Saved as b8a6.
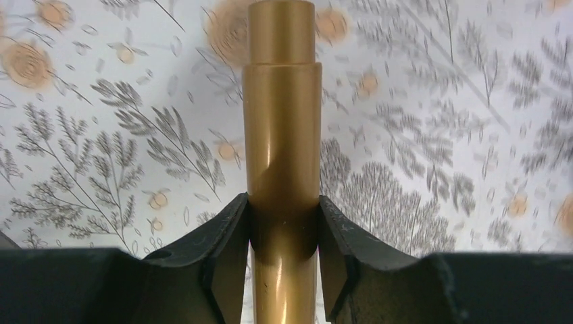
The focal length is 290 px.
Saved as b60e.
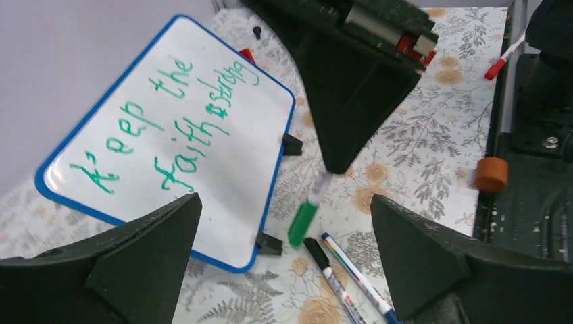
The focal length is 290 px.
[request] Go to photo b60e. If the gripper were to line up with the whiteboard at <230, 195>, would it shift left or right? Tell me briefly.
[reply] Easy: left.
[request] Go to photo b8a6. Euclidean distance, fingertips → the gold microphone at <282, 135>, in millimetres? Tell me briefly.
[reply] 47 millimeters, roughly.
